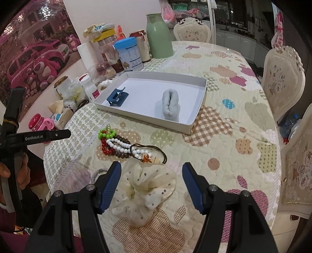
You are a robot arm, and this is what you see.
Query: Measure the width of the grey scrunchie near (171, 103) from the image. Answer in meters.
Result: About 0.042 m
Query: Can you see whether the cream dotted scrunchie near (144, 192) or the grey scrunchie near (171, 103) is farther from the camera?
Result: The grey scrunchie
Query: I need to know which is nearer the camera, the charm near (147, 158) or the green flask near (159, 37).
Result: The charm
